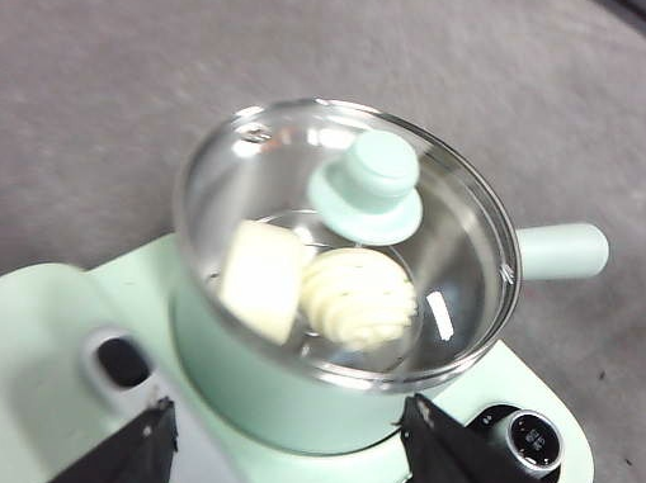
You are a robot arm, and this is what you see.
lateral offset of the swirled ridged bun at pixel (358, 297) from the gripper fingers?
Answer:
31 mm right
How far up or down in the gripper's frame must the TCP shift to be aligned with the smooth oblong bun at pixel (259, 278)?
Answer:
21 mm down
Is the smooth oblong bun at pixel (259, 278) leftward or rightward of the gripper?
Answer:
Left
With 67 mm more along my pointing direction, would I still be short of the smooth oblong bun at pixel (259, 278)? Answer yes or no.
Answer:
Yes
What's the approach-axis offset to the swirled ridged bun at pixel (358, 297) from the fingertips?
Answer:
About 145 mm
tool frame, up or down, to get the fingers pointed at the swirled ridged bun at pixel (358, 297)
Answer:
Down
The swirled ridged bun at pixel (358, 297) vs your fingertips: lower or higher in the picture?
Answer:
Higher
